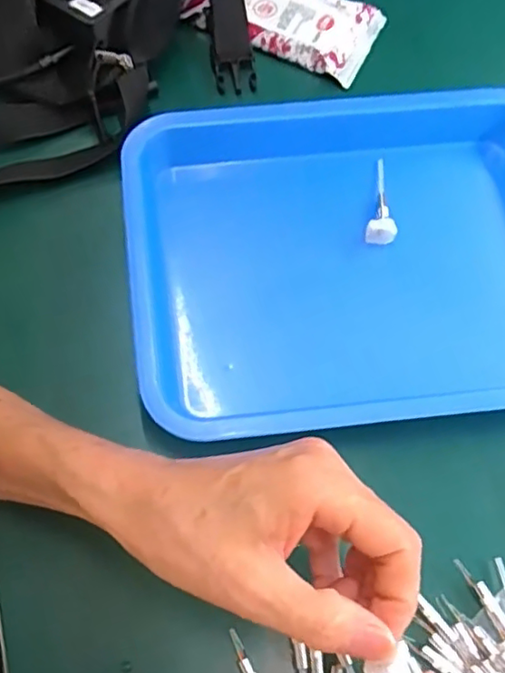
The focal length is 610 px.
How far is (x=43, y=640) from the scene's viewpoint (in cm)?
29.6

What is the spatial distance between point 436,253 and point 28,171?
0.278 metres

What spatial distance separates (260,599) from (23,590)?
166mm

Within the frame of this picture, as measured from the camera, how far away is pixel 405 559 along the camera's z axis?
0.707 ft

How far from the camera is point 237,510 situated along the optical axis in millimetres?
214

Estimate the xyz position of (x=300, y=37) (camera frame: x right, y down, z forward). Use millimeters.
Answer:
(32, -208, 484)

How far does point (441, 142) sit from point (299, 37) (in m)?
0.130

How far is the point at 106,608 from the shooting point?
0.995 feet

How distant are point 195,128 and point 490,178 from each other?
20.6 cm

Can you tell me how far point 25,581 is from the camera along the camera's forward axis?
30.3 centimetres

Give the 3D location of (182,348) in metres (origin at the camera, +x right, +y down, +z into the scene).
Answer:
(-0.044, 0.012, 0.370)

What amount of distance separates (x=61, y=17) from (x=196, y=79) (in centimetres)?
9.8

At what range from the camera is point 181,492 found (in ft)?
0.729

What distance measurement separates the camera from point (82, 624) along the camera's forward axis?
300mm

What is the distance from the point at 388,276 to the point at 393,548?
0.759 ft

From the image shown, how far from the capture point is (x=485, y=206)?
1.459 feet

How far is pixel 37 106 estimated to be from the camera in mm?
442

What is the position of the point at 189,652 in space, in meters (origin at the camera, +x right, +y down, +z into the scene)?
(-0.034, 0.166, 0.295)
